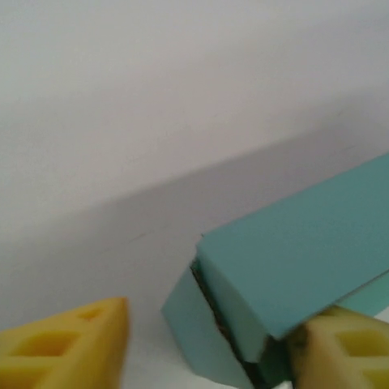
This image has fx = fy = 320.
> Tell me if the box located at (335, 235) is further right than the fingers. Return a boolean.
true
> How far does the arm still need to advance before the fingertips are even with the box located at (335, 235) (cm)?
1.1
